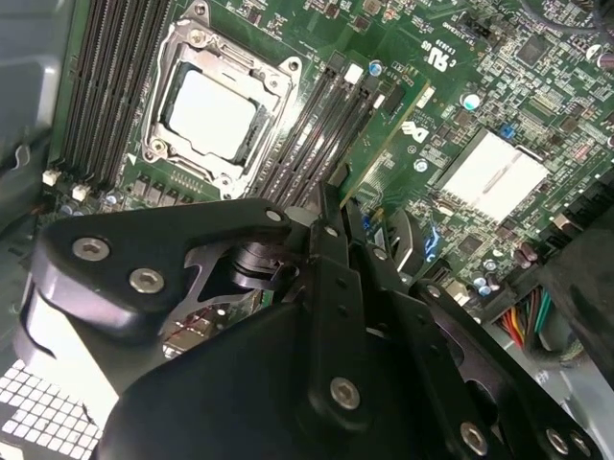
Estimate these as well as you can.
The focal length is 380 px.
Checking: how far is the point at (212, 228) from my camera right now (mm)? That's 96 millimetres.
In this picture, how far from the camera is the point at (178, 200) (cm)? Maybe 25.3 centimetres.
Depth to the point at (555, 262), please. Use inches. The point at (555, 262) sits about 8.6 inches away.
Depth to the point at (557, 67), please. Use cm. It's 19.3 centimetres away.
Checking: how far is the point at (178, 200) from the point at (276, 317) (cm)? roughly 19.1 centimetres
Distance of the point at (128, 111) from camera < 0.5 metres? Yes
